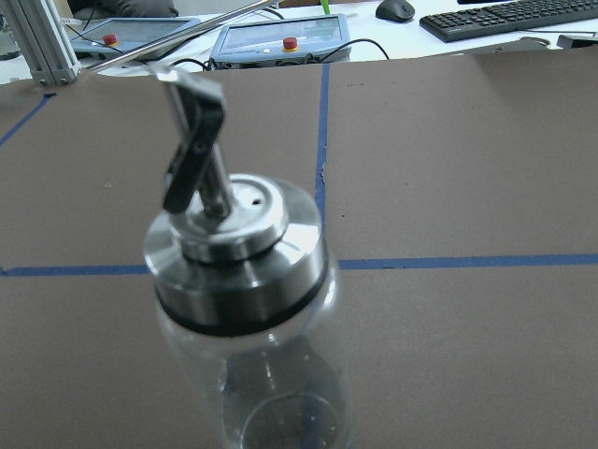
Query: point (234, 238) vs point (308, 387), which is further away
A. point (308, 387)
B. point (234, 238)
Result: A.
Query: Which sits further from the lens, point (363, 337) or point (236, 181)?
A. point (236, 181)
B. point (363, 337)
Result: B.
Query: What depth does the camera see point (227, 417) at?
A. 0.303 meters
B. 0.150 meters
Result: B.
Query: How far is point (9, 87) from where the picture was taken?
A. 0.667 meters
B. 1.079 meters
Result: A.
Query: I want to know how far point (151, 178) is from the camera.
A. 0.447 meters
B. 0.303 meters
C. 0.976 meters
D. 0.661 meters
Result: A.
Query: Based on this photo, what's the distance between point (234, 238) and point (363, 337)?
A. 0.099 meters
B. 0.050 meters
C. 0.196 meters
D. 0.025 meters
Result: C.
Query: Could you work out the distance between point (227, 417) and point (9, 87)?
A. 0.724 meters
B. 0.418 meters
Result: A.
